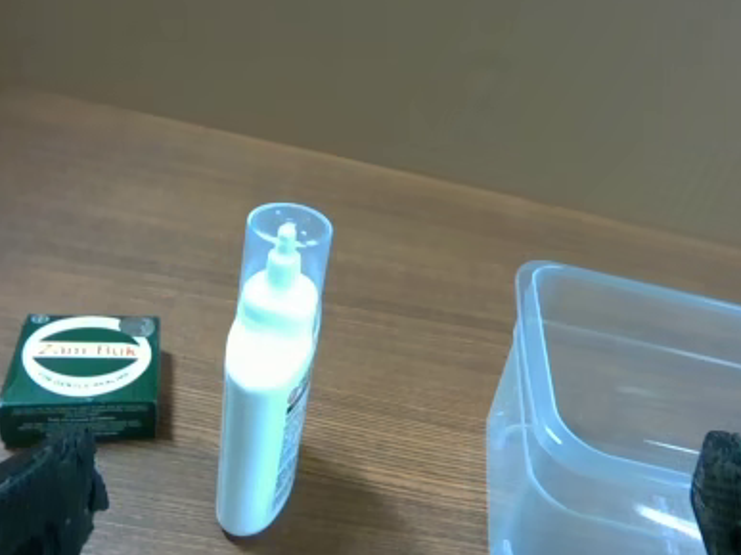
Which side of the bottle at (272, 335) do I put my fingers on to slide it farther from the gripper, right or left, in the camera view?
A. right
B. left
A
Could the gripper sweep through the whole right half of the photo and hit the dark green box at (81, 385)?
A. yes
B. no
B
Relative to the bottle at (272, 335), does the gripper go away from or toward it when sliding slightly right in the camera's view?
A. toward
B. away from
B
